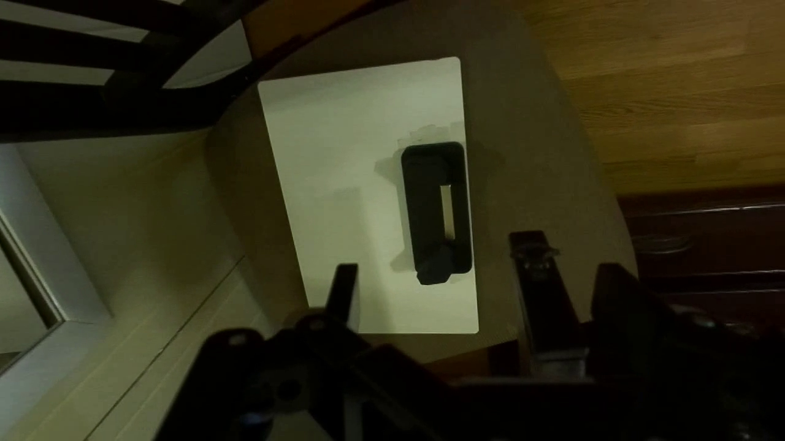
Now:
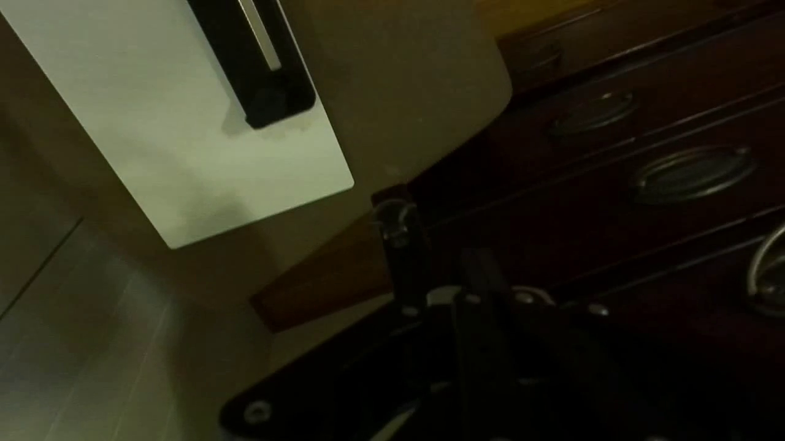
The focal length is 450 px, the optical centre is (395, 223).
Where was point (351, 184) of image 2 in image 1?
[475, 331]
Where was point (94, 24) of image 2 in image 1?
[331, 174]
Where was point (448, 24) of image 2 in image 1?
[599, 237]
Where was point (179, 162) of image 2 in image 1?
hidden
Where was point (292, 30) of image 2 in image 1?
[472, 213]
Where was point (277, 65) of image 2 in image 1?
[452, 236]
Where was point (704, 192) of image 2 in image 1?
out of view
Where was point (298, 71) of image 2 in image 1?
[466, 244]
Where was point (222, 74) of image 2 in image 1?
[407, 228]
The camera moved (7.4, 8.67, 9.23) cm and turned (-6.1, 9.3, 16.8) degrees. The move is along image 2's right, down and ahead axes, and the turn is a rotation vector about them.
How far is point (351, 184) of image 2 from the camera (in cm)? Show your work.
Same point in image 1: (475, 331)
Lens distortion: small
With the camera's turn undone = (475, 331) rotated by (6.1, -9.3, -16.8) degrees = (421, 264)
Disparity in y = 264 − 184 = 80 px
Pixels from centre = 264 − 223 = 41 px
Depth = (focal length × move down − pixels from centre × move ahead) ÷ disparity = (450 × 8.67 − 41 × 9.23) ÷ 80 = (3901.5 − 378.43) ÷ 80 = 3523.07 ÷ 80 = 44.0 cm
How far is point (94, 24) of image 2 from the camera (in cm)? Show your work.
Same point in image 1: (331, 174)
Lens distortion: small
With the camera's turn undone = (331, 174) rotated by (6.1, -9.3, -16.8) degrees = (234, 155)
Disparity in x = 234 − 94 = 140 px
Pixels from centre = 234 − 395 = -161 px
Depth = (focal length × move right − pixels from centre × move ahead) ÷ disparity = (450 × 7.4 − (-161) × 9.23) ÷ 140 = (3330 − (-1486.03)) ÷ 140 = 4816.03 ÷ 140 = 34.4 cm
